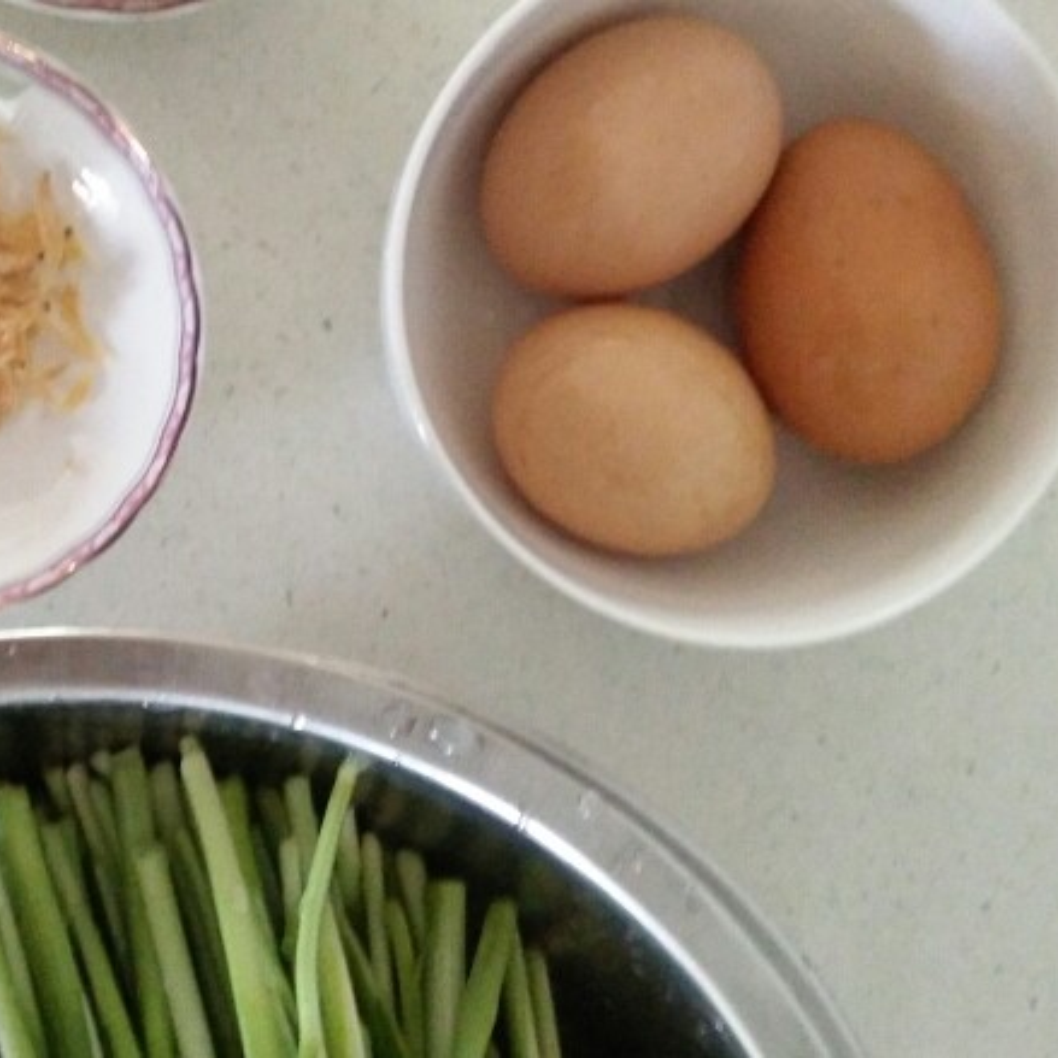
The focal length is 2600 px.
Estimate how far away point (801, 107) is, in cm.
44.7
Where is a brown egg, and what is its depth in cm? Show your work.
Pixel: (866, 295)
Edge pixels: (847, 119), (888, 461)
Span in the image = sqrt((888 - 847)**2 + (461 - 119)**2) = 344 px
Actual span ~ 5.6 cm
Depth = focal length * actual span / span in the image = 2600 * 5.6 / 344 = 42.3 cm
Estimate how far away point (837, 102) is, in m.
0.45
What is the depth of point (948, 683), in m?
0.46
